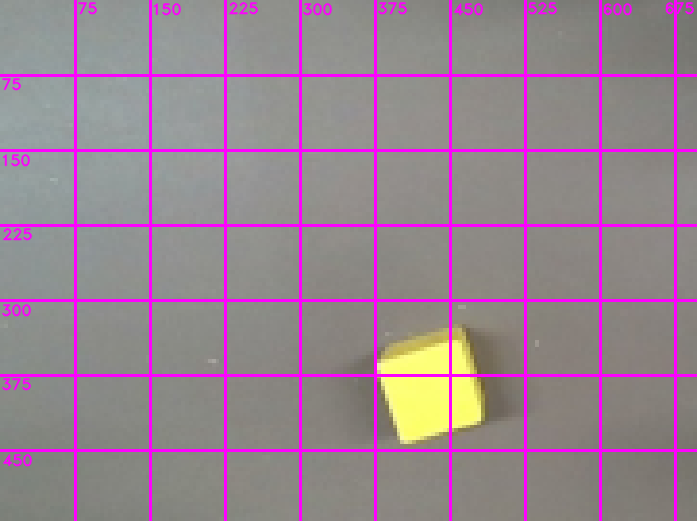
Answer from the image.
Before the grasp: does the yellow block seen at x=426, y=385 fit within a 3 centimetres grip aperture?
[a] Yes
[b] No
b
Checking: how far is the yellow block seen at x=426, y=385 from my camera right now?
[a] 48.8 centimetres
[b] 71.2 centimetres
a
